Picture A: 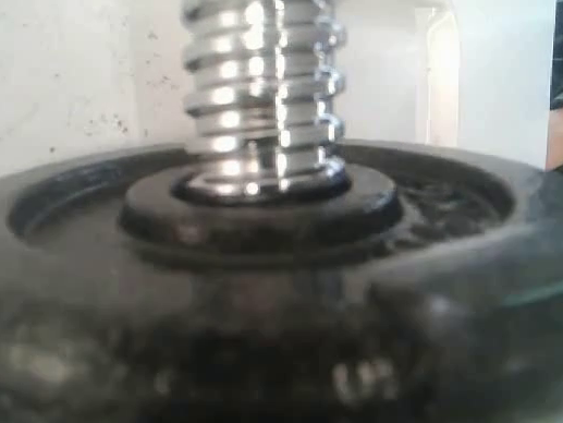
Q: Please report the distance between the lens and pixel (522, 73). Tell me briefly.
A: Approximately 439 mm.
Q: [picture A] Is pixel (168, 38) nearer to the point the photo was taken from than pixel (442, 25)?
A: Yes.
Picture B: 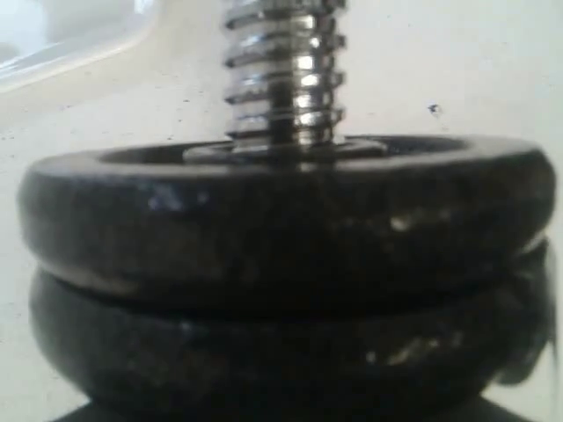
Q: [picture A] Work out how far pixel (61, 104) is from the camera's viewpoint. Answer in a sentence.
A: It's 104 mm away.
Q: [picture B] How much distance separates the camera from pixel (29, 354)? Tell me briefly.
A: Roughly 185 mm.
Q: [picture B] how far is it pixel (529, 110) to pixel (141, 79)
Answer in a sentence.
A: It comes to 164 mm.
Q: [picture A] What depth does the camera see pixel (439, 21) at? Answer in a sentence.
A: It's 284 mm away.
